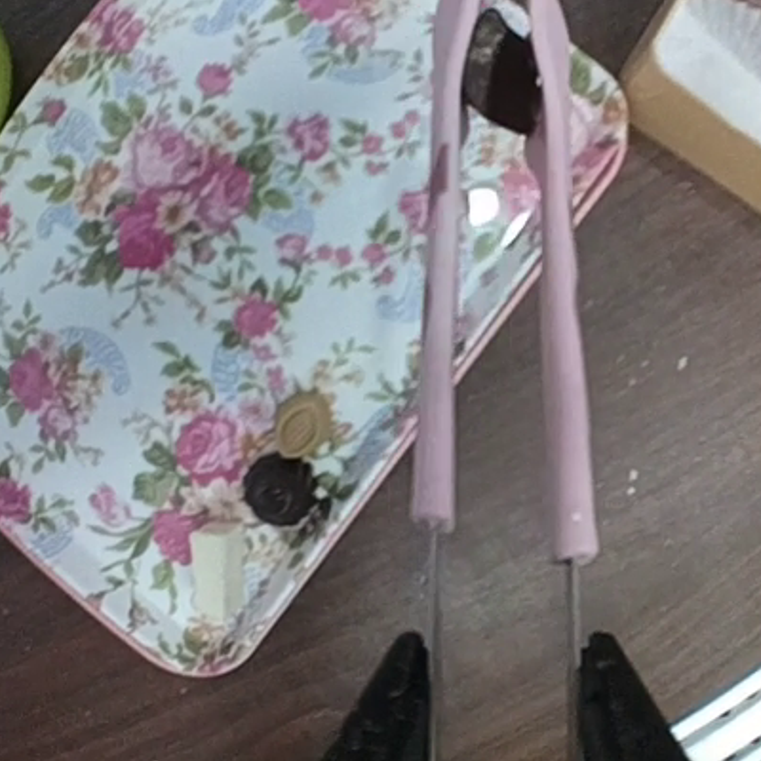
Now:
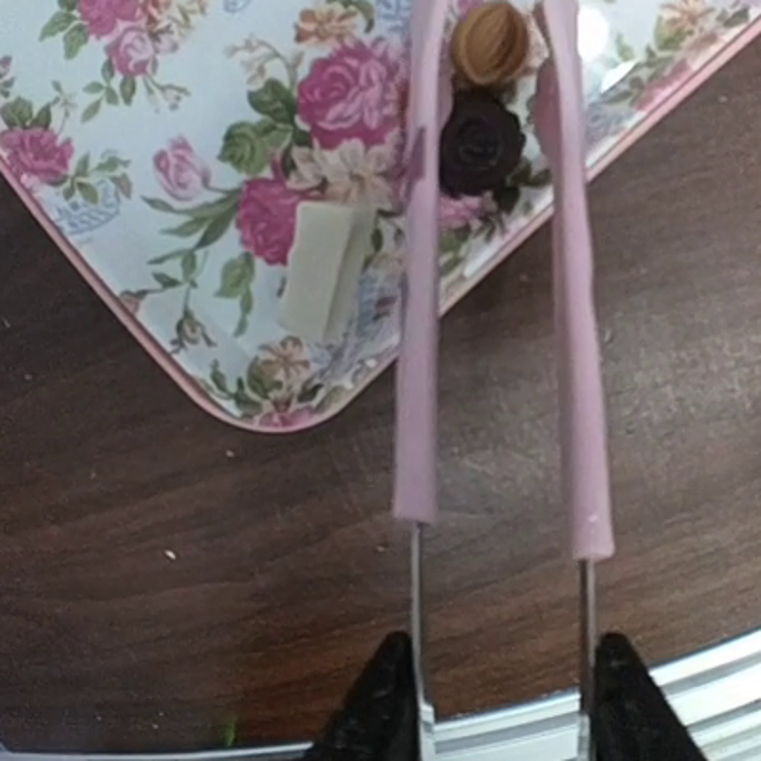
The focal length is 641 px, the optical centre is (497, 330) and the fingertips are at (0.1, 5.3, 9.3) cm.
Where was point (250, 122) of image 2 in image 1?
[148, 472]
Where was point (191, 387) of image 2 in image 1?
[146, 652]
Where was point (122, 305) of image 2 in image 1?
[89, 603]
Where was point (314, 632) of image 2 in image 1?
out of view
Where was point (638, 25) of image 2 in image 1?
[393, 364]
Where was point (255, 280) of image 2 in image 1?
[176, 576]
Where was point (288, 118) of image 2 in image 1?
[173, 467]
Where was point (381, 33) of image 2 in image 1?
[220, 402]
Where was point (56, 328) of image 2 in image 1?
[41, 614]
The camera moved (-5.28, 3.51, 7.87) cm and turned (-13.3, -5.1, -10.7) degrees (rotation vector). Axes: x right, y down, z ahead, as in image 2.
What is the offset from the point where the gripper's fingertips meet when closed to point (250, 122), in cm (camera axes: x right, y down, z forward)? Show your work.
Match in image 1: (148, 472)
Lens distortion: too large to triangulate
Estimated depth ≈ 16.3 cm
Right of the camera ≈ -6.9 cm
Down from the camera ≈ -5.8 cm
From the fingertips = (right, down, depth) − fingertips = (-6.9, -5.8, 16.3) − (0.1, 5.3, 9.3) = (-7.0, -11.1, 7.0) cm
Between the fingers? no
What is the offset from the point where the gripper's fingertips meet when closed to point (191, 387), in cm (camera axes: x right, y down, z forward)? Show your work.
Match in image 1: (146, 652)
Lens distortion: too large to triangulate
Estimated depth ≈ 16.9 cm
Right of the camera ≈ -8.8 cm
Down from the camera ≈ 1.6 cm
From the fingertips = (right, down, depth) − fingertips = (-8.8, 1.6, 16.9) − (0.1, 5.3, 9.3) = (-8.9, -3.7, 7.6) cm
Between the fingers? no
